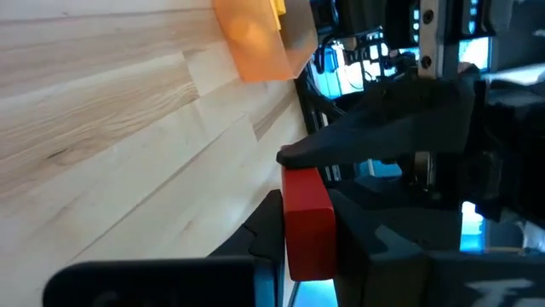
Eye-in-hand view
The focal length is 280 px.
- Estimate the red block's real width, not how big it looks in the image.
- ~1.4 cm
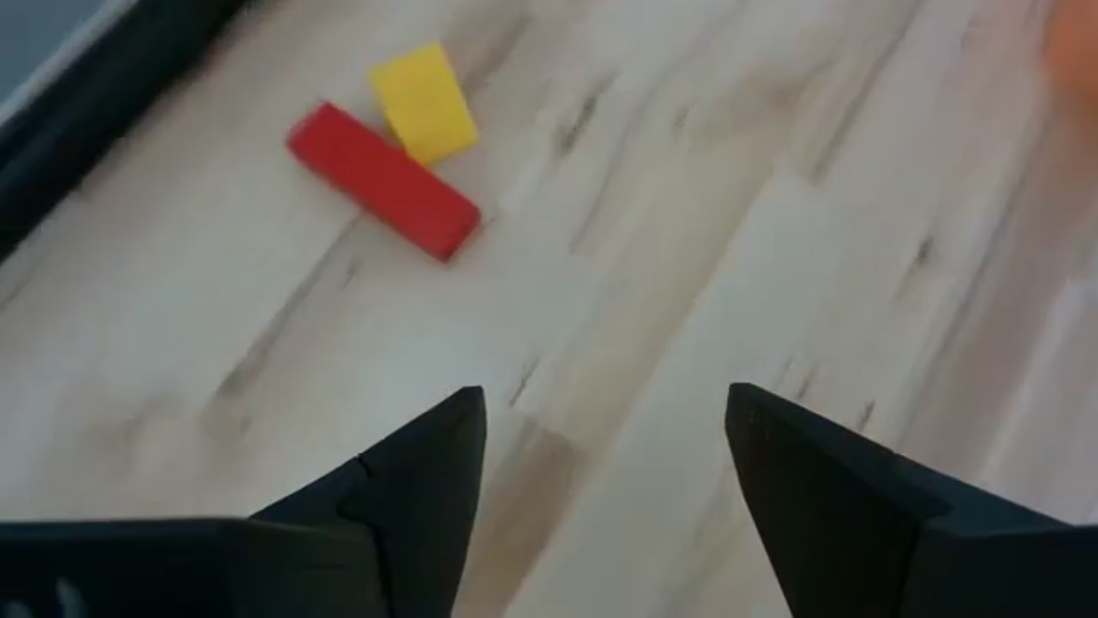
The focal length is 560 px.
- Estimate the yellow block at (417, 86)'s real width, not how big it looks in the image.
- ~3.0 cm
